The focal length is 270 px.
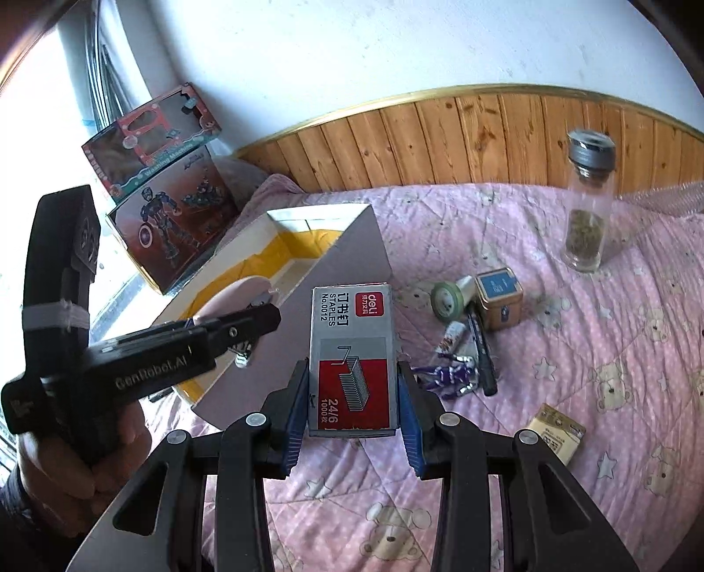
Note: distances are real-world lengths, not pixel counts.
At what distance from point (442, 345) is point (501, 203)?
1.109 ft

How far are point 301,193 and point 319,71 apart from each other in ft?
1.292

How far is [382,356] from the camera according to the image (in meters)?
0.107

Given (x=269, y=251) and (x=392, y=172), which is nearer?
(x=269, y=251)

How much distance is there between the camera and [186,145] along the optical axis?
67.7 centimetres

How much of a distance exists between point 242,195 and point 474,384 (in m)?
0.941

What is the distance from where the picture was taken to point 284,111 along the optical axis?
0.616 m

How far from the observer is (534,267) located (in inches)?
12.07

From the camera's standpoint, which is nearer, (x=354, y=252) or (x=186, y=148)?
(x=354, y=252)

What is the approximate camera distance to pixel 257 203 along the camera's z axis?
2.607 feet

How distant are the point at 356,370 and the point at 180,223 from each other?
2.869ft

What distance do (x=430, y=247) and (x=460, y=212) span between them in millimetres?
119

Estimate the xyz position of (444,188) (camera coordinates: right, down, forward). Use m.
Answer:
(0.216, -0.253, 0.555)

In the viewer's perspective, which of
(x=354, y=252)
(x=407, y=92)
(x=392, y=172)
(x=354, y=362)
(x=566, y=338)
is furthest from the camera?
(x=392, y=172)

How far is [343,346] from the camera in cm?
11.1

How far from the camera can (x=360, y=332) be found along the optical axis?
11.3cm

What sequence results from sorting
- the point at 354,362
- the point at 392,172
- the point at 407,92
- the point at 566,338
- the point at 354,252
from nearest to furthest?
the point at 354,362
the point at 566,338
the point at 354,252
the point at 407,92
the point at 392,172

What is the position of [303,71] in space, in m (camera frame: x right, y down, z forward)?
(-0.116, -0.581, 0.499)

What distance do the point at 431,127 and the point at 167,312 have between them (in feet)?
1.959

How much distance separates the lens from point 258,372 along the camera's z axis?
0.232 m

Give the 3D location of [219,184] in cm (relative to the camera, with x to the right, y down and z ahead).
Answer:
(-46.0, -41.2, 82.2)

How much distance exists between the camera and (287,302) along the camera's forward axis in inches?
9.79

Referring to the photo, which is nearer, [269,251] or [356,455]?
[356,455]
